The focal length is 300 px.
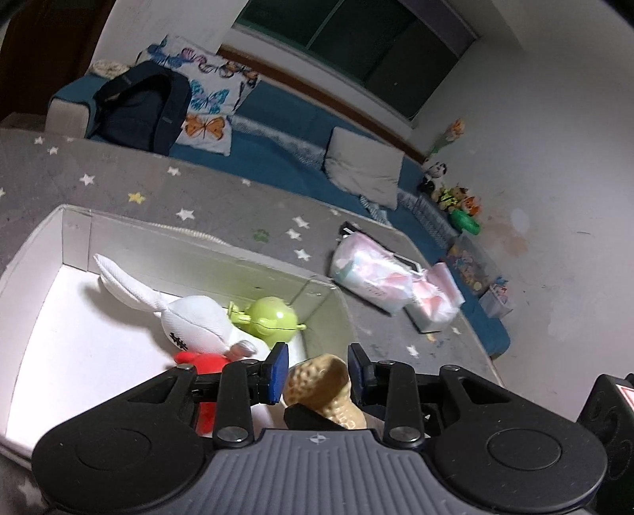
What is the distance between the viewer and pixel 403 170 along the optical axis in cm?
212.0

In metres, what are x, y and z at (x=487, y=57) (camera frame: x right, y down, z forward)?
(1.554, -2.024, 1.789)

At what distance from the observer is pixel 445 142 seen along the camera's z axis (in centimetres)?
222.3

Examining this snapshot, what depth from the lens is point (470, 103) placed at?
78.59 inches

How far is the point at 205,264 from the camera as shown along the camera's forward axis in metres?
0.233

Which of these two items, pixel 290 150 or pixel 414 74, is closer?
pixel 290 150

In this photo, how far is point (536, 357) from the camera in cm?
149.3

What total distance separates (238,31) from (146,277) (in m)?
2.142

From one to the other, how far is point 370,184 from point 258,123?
2.678 feet

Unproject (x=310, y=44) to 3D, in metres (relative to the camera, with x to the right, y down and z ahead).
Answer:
(-0.078, -1.856, 1.805)

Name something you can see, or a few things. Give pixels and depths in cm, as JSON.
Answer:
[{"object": "red toy", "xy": [206, 363], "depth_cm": 17.9}, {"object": "green toy", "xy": [274, 319], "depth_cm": 24.1}, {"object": "star-patterned cloth", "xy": [238, 214], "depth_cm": 40.6}, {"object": "cardboard box", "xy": [159, 250], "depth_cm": 21.1}, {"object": "tissue packs", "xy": [369, 273], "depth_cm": 40.0}, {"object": "white plush rabbit", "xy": [194, 321], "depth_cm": 19.5}]

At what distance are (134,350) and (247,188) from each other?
1.161 ft

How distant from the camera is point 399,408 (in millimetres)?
70

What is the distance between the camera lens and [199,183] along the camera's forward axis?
0.406 meters

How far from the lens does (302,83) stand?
175.0 cm

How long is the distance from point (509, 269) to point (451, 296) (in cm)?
168.9

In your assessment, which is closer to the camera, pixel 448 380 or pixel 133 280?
pixel 448 380

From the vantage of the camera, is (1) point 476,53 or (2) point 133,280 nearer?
(2) point 133,280
